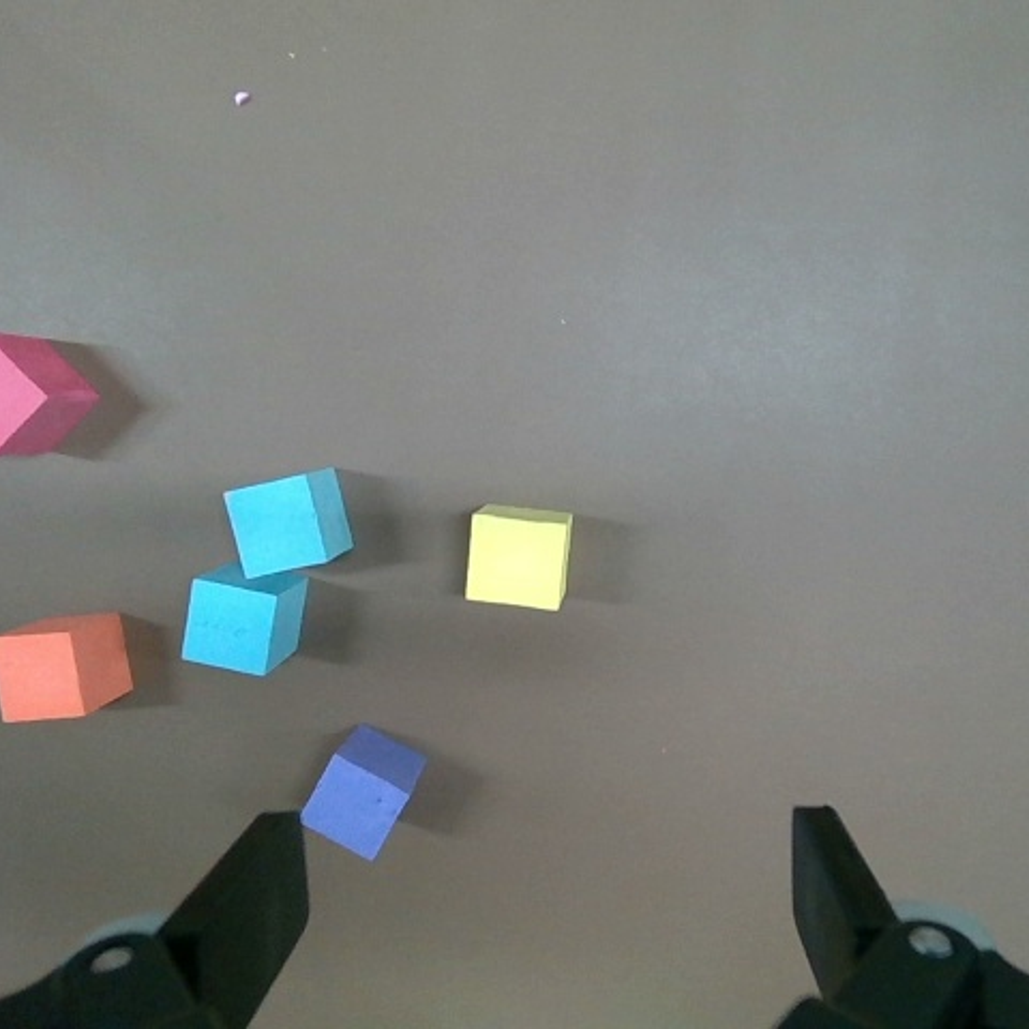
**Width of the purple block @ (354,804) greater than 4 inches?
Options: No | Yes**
No

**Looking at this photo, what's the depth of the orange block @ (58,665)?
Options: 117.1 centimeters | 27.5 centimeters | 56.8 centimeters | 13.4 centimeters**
56.8 centimeters

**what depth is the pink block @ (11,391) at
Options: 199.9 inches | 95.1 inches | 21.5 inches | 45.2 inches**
21.5 inches

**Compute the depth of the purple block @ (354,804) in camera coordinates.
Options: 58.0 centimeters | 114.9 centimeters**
58.0 centimeters

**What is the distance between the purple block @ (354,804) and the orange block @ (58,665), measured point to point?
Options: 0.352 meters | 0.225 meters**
0.225 meters

